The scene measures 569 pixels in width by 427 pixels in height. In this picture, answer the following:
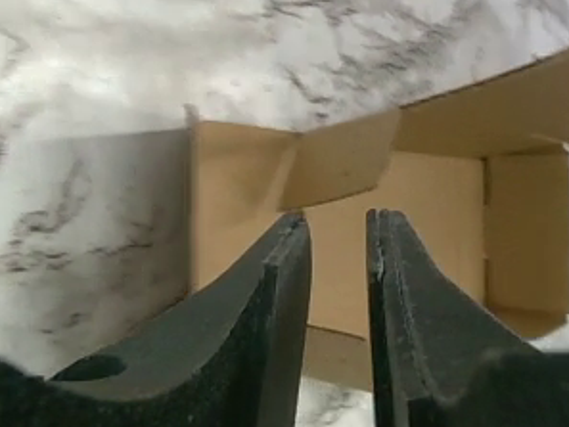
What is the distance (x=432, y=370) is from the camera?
0.073m

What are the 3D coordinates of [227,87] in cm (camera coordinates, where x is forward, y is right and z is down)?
(26.9, -2.0, -4.5)

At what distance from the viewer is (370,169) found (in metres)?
0.246

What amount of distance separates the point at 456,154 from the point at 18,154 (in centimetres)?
25.3

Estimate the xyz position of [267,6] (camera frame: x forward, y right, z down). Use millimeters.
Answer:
(288, -7, -80)

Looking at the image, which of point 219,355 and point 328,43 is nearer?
point 219,355

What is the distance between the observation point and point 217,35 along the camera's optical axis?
0.873 ft

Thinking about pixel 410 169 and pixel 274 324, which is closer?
pixel 274 324

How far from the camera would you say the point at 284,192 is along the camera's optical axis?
0.926 ft

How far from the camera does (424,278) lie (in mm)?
104

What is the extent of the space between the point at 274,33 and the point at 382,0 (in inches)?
3.61

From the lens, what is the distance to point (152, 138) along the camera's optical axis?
0.241 metres

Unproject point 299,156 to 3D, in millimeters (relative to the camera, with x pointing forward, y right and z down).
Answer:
(285, 6, -22)

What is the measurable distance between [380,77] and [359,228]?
0.076m

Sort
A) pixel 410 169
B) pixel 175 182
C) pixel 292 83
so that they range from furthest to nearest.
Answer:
pixel 410 169 → pixel 292 83 → pixel 175 182

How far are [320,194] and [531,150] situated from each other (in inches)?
7.48

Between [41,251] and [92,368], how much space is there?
0.458 ft

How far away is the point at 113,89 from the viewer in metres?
0.230

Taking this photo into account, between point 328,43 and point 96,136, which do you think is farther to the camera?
point 328,43

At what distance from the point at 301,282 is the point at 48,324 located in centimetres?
10.1

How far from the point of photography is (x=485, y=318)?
3.53 inches

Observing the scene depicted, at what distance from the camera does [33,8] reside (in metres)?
0.209

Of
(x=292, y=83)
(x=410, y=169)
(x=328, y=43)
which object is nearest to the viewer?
(x=292, y=83)
